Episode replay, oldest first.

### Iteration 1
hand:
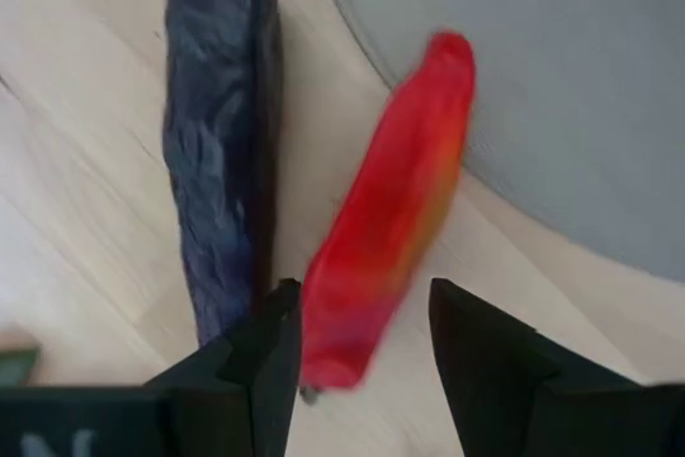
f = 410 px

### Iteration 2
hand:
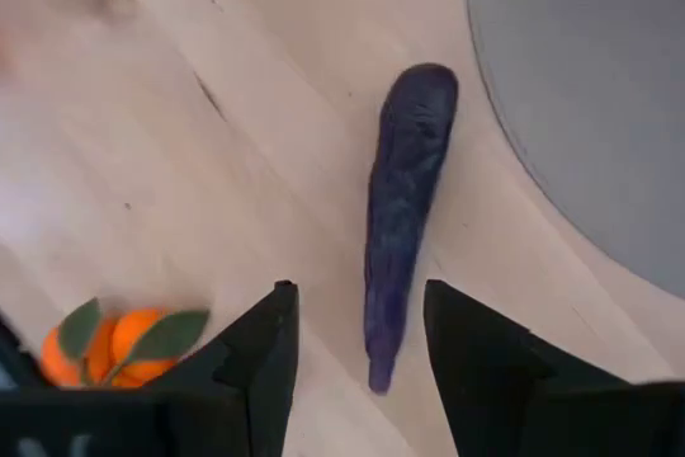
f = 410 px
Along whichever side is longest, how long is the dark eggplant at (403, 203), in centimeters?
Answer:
approximately 14.6 centimeters
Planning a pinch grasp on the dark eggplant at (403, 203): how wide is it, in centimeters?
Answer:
approximately 2.8 centimeters
